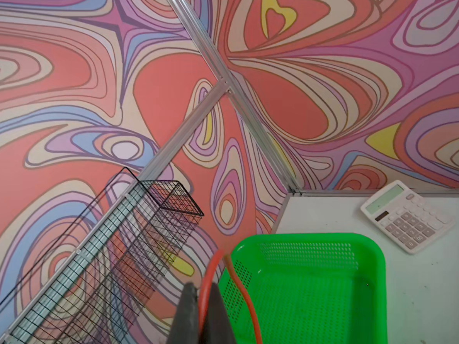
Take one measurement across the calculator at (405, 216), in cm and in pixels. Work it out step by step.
Real size ≈ 12.1 cm
Edges: (389, 236), (423, 197)
Size in the image = √((423 - 389)² + (236 - 197)²) = 52 px
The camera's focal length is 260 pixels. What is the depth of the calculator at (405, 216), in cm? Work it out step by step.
Depth = focal length · real size / size in the image = 260 · 12.1 / 52 = 60.5 cm
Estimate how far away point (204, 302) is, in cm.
8.0
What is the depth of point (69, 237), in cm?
52.5
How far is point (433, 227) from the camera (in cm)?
56.3
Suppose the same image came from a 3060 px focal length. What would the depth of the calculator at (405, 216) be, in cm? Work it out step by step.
Depth = focal length · real size / size in the image = 3060 · 12.1 / 52 = 712.0 cm
